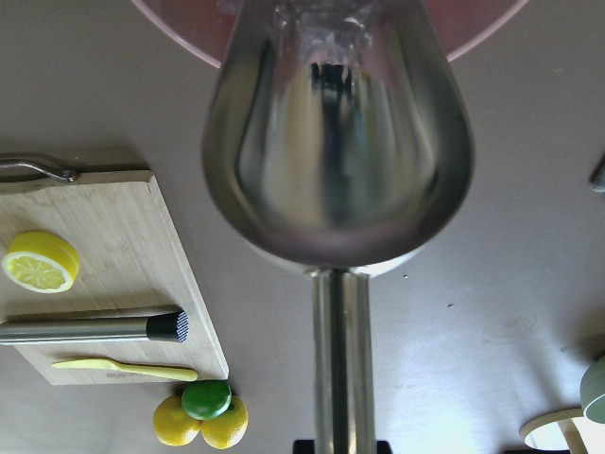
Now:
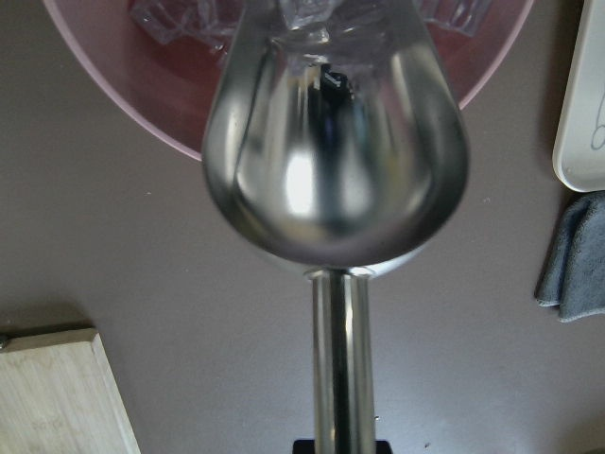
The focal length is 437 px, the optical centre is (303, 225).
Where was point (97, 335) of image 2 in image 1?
[153, 177]
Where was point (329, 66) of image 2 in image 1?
moved
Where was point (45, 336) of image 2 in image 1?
[109, 173]
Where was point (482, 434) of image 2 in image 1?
[506, 303]
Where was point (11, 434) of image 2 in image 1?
[88, 252]
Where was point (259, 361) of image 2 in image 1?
hidden
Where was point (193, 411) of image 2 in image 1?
[239, 251]
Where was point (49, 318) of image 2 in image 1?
[111, 157]
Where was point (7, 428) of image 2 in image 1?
[84, 247]
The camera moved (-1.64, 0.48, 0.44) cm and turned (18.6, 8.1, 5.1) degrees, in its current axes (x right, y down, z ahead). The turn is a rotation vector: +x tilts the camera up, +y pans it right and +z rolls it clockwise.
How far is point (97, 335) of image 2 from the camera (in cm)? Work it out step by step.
Same point in image 1: (153, 177)
Lens distortion: small
Without the rotation = (153, 177) rotated by (-18.6, -8.1, -5.1) degrees = (78, 340)
Disparity in x = 78 - 97 = -19 px
Pixels from centre = 78 - 303 = -225 px
Depth = (focal length * move right - pixels from centre * move ahead) / disparity = (437 * (-1.64) - (-225) * 0.44) / (-19) = (-716.68 - (-99)) / (-19) = -617.68 / (-19) = 32.5 cm
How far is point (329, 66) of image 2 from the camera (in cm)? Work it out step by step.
Same point in image 1: it moved, so can't triangulate
Depth ≈ 13.3 cm
